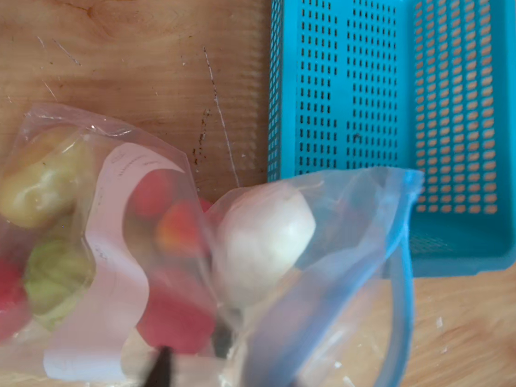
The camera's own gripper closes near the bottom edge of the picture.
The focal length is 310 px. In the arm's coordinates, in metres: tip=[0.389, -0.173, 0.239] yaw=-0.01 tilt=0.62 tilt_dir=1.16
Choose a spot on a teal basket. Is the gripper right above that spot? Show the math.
Teal basket: at (395, 83)
Going straight down, the gripper lands at: (151, 262)
Offset right in the image: about 0.305 m
Offset up in the image: about 0.203 m
Image right, in the arm's axes = (cos(yaw), sin(yaw)) = (cos(-0.01), sin(-0.01)) = (1.000, -0.010)
Image up, in the arm's axes = (-sin(yaw), cos(yaw)) = (0.010, 1.000)
Move = offset right * image right + offset up * image up = 0.305 * (1.000, -0.010) + 0.203 * (0.010, 1.000) = (0.307, 0.200) m
Goal = tip + move = (0.389, -0.173) + (0.307, 0.200) = (0.696, 0.027) m
Length of the move = sqrt(0.307^2 + 0.200^2) = 0.366 m
Lined up (within 0.02 m)? 0.366 >= 0.02, so no
